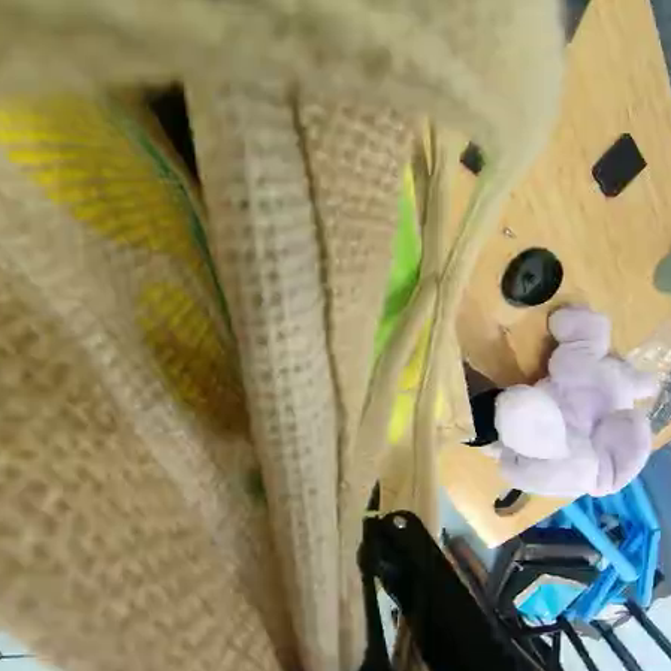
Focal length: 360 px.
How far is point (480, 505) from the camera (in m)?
0.772
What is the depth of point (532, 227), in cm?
52.4
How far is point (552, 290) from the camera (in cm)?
55.9
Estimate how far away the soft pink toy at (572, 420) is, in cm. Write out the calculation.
Physical size ≈ 28.4 cm
Edges: (567, 495), (582, 308)
Apparent size = √((582 - 567)² + (495 - 308)²) = 188 px
Distance from the camera = focal length × physical size / apparent size = 360 × 28.4 / 188 = 54.4 cm
